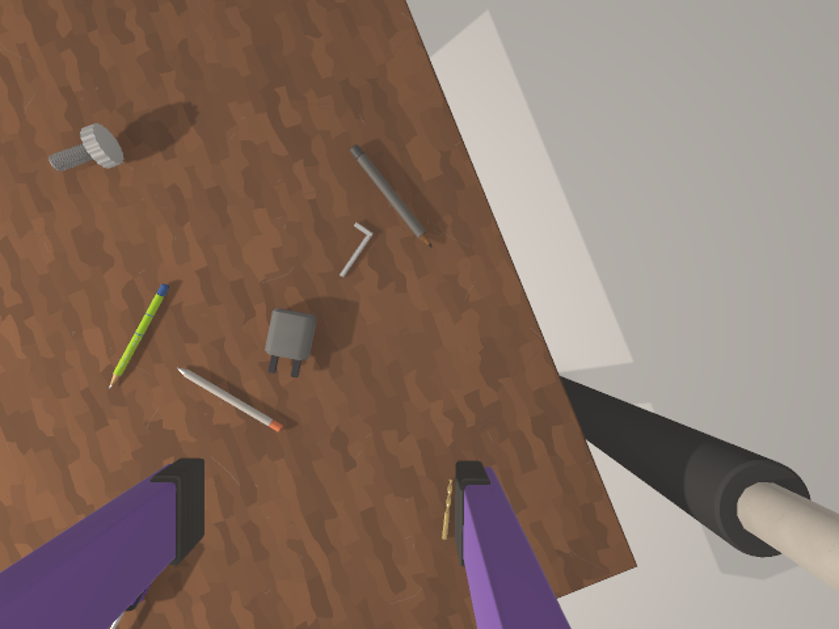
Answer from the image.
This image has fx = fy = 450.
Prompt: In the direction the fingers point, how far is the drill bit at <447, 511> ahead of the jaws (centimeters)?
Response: About 29.1 centimetres.

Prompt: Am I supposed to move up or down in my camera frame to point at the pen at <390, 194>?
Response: Up.

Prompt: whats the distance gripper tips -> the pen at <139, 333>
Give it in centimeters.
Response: About 38.6 centimetres.

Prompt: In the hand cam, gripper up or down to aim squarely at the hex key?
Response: Up.

